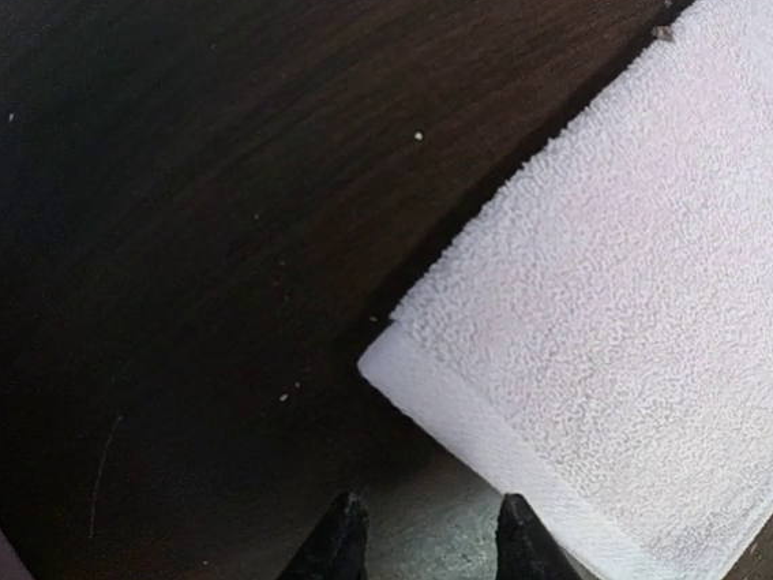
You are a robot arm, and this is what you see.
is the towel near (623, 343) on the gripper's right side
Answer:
Yep.
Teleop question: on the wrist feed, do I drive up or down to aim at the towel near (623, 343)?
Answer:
up
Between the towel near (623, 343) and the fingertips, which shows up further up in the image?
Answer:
The towel near (623, 343).
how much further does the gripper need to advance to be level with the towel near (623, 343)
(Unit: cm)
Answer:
4.6
